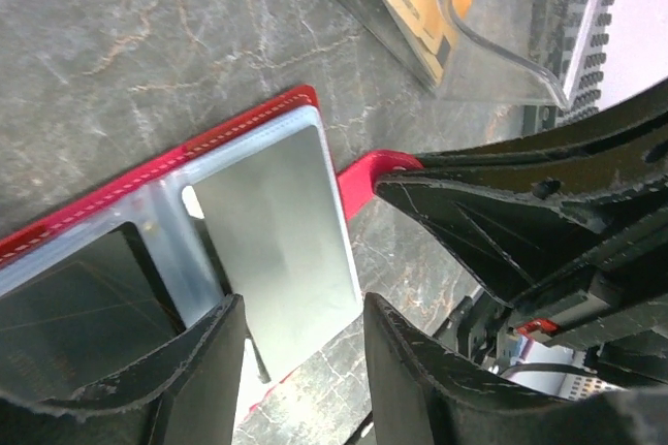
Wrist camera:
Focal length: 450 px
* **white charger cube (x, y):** White charger cube not found.
* **left or right from the fingertips to the dark card at pixel (40, 311):** Left.
